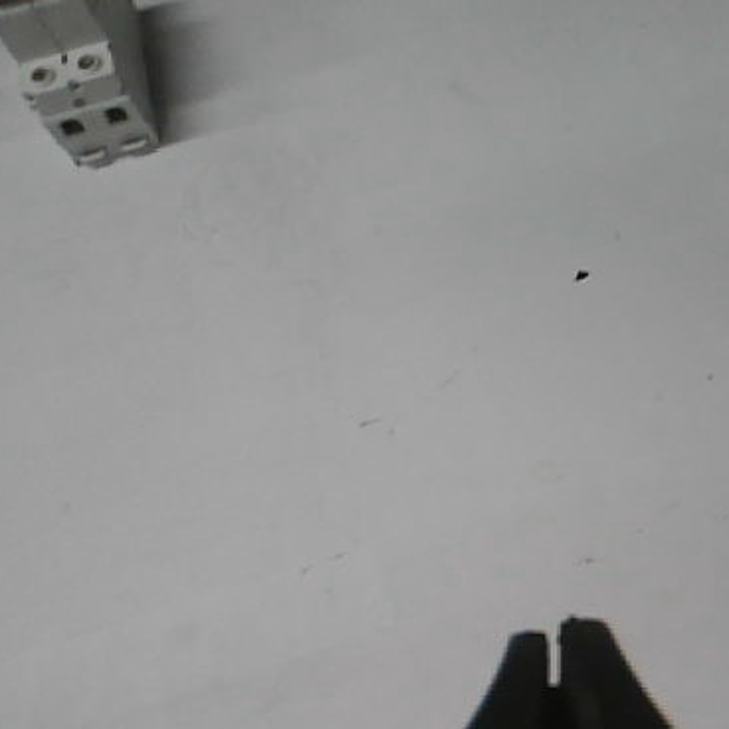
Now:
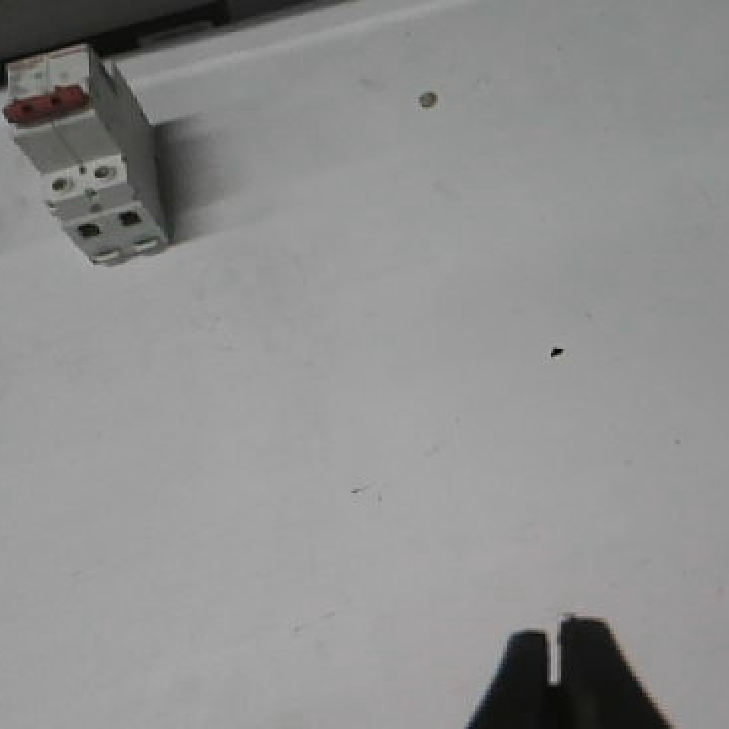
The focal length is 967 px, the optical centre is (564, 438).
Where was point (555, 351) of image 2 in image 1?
[580, 275]
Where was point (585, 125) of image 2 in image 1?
[614, 24]
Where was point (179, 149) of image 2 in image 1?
[169, 38]
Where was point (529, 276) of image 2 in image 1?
[552, 192]
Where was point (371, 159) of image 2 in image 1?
[379, 55]
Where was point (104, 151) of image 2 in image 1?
[87, 38]
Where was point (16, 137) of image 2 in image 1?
out of view
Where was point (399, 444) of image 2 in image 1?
[410, 374]
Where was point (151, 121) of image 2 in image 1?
[138, 5]
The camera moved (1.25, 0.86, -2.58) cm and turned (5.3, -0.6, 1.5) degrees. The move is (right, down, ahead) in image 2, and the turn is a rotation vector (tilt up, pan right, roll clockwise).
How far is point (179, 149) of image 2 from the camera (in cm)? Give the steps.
In image 1: (169, 38)
Lens distortion: small
Corrected for the turn = (169, 38) rotated by (-5.3, 0.6, -1.5) degrees = (184, 150)
Parallax in x = 184 - 179 = 5 px, too small to triangulate
Estimated depth ≈ 50.9 cm
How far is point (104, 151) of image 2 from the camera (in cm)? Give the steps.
In image 1: (87, 38)
Lens distortion: small
Corrected for the turn = (87, 38) rotated by (-5.3, 0.6, -1.5) degrees = (106, 153)
Parallax in x = 106 - 104 = 2 px, too small to triangulate
Estimated depth ≈ 43.7 cm
